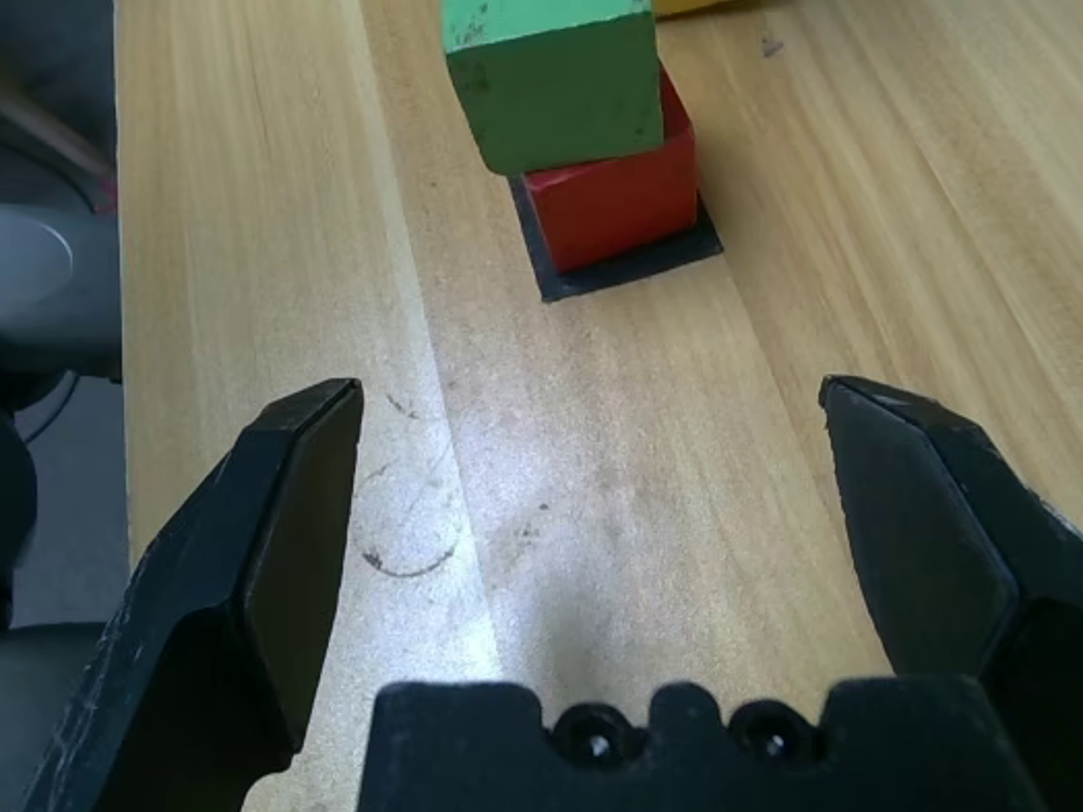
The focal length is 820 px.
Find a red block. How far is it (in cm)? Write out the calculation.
Location: (604, 209)
Endpoints: (534, 202), (693, 142)
Size in the image = sqrt((693 - 534)**2 + (202 - 142)**2) = 170 px
True size ~ 3.8 cm
Depth = focal length * true size / size in the image = 820 * 3.8 / 170 = 18.3 cm
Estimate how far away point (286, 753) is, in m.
0.092
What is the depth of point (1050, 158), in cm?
20.3
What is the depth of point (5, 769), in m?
0.319
